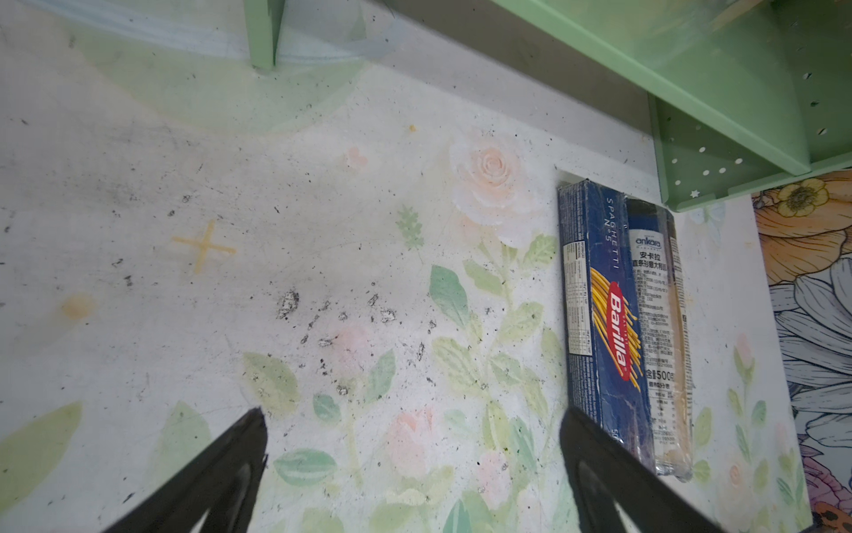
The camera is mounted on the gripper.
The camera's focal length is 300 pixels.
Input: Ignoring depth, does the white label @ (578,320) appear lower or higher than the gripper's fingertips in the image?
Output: Higher
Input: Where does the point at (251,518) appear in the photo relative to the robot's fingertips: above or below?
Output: Below
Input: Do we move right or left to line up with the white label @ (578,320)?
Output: Right
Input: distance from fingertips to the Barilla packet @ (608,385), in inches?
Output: 9.2 inches
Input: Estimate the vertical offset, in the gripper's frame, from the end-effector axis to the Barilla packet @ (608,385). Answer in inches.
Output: Down by 4.6 inches
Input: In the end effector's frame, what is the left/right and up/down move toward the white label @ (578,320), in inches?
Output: Right by 5.7 inches and down by 3.2 inches
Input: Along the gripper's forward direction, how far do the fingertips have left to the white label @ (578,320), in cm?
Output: 15.5 centimetres
